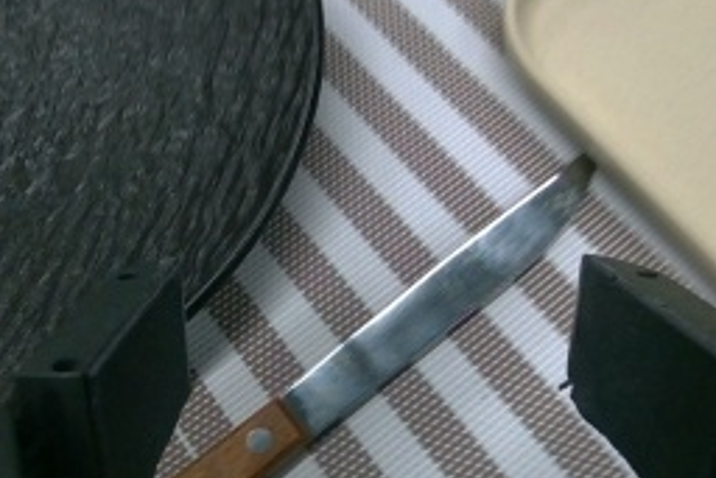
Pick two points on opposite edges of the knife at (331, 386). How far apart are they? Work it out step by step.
Real span ~ 1.6 cm
Endpoints: (314, 365), (353, 413)
Span in the image = sqrt((353 - 314)**2 + (413 - 365)**2) = 62 px
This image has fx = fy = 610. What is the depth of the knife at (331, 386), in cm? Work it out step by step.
Depth = focal length * real span / span in the image = 610 * 1.6 / 62 = 15.7 cm
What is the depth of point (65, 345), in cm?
7.2
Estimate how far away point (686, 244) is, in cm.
15.5
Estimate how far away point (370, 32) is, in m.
0.20
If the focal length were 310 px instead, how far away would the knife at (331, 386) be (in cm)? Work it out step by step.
Depth = focal length * real span / span in the image = 310 * 1.6 / 62 = 8.0 cm
